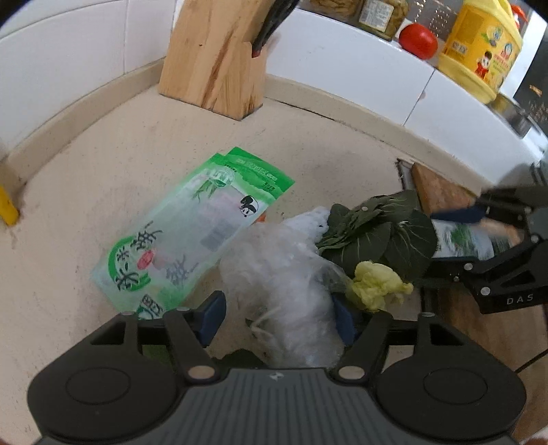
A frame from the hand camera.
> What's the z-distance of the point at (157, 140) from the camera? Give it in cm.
~25.9 cm.
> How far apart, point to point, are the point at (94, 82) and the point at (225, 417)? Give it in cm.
~38.7 cm.
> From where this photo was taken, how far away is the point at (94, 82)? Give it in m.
~0.228 m.
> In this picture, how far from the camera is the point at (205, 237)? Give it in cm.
~17.7 cm.
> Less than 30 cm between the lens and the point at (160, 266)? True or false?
True.
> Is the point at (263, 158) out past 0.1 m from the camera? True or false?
True.
